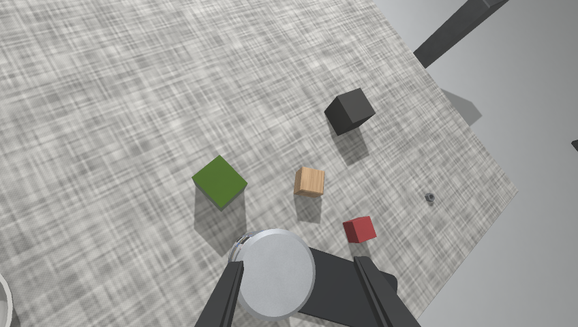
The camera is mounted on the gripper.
what move, relative to the hand itself, reaches the can at column 274, row 273
I need it in cm.
Answer:
left 1.6 centimeters, down 4.4 centimeters, forward 4.1 centimeters
Shift needed to aim at the phone at column 340, row 292, excluding any forward motion (cm)?
Answer:
right 6.3 centimeters, down 15.7 centimeters
How far left or right should I steer the arm to line up with the block at column 309, row 182 (cm)?
Answer:
right 2.4 centimeters
Test item: indicate whether the nut at column 431, row 197 is located left or right of the gripper.
Answer:
right
gap between jaw tips and the block at column 219, row 182 (cm)?
Answer:
16.2 centimeters
